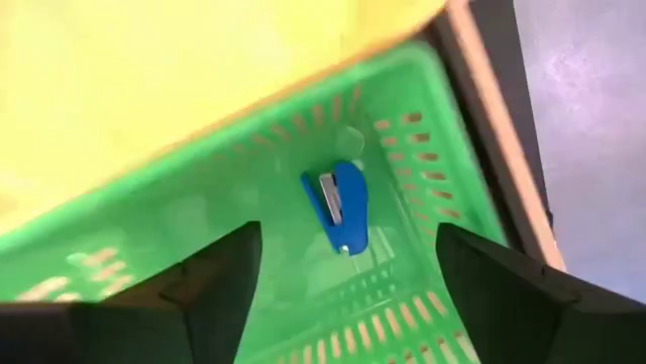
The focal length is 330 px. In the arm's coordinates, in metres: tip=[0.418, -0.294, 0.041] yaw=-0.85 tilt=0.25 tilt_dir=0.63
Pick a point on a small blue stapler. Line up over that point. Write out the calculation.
Small blue stapler: at (338, 206)
Spot straight below the gripper: (345, 218)
Error right in the picture ≈ -0.002 m
Error up in the picture ≈ 0.005 m
Picture right, in the arm's axes = (cos(yaw), sin(yaw)) = (cos(-0.85), sin(-0.85)) = (0.660, -0.751)
Picture up, in the arm's axes = (-sin(yaw), cos(yaw)) = (0.751, 0.660)
Move = error right · picture right + error up · picture up = -0.002 · (0.660, -0.751) + 0.005 · (0.751, 0.660) = (0.002, 0.005) m
Target = tip + move = (0.418, -0.294) + (0.002, 0.005) = (0.420, -0.289) m
Distance to move = √(0.002² + 0.005²) = 0.005 m
Lined up to begin with (within 0.02 m)? 0.005 < 0.02, so yes
